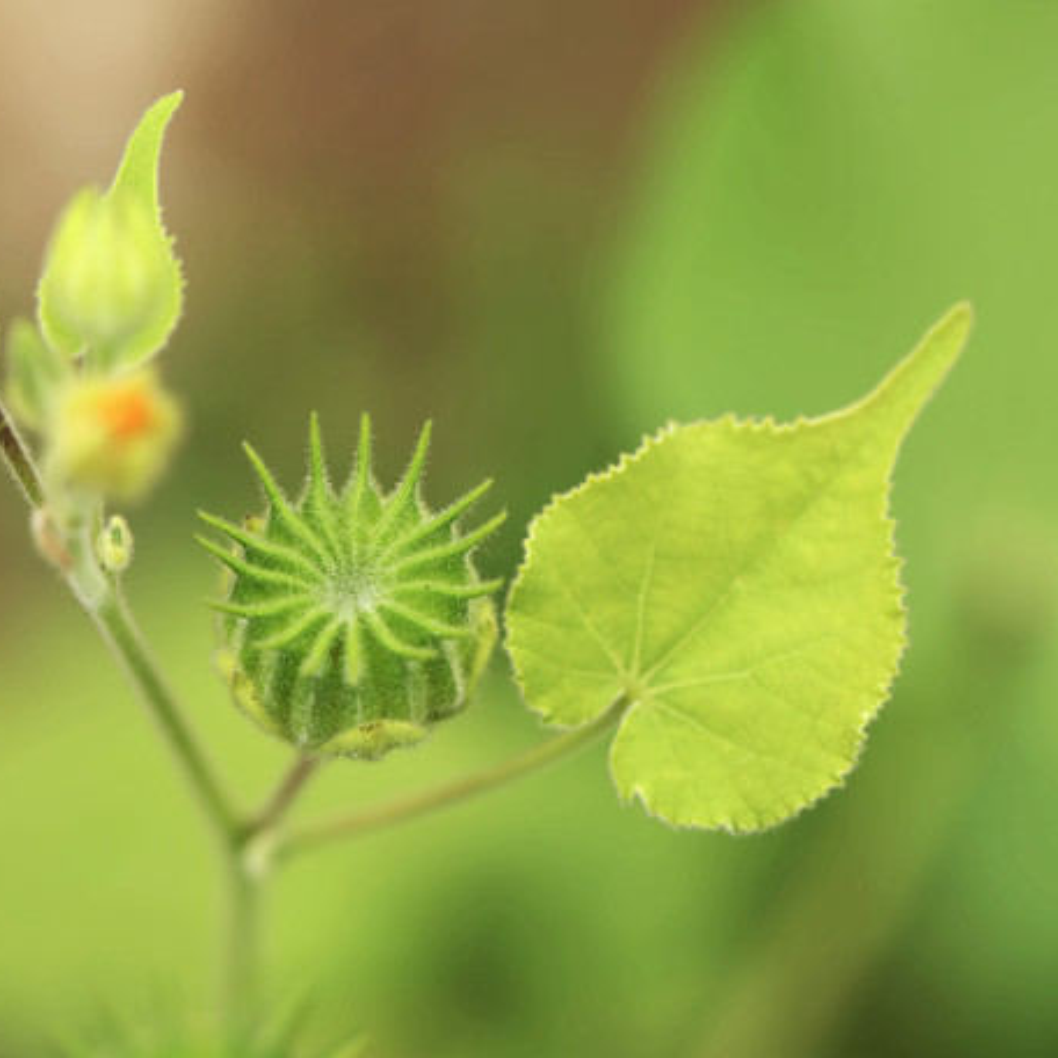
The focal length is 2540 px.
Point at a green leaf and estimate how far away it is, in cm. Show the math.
Position in the image: (727, 602)
Edges: (611, 759), (964, 305)
Span in the image = sqrt((964 - 611)**2 + (759 - 305)**2) = 575 px
Actual span ~ 4.0 cm
Distance from the camera = focal length * actual span / span in the image = 2540 * 4.0 / 575 = 17.7 cm
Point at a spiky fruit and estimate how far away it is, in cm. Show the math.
Position in the image: (353, 609)
Edges: (351, 755), (365, 416)
Span in the image = sqrt((365 - 351)**2 + (755 - 416)**2) = 339 px
Actual span ~ 2.3 cm
Distance from the camera = focal length * actual span / span in the image = 2540 * 2.3 / 339 = 17.2 cm
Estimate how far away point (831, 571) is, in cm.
17.4
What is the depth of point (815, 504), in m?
0.17
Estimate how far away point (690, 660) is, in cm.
18.1
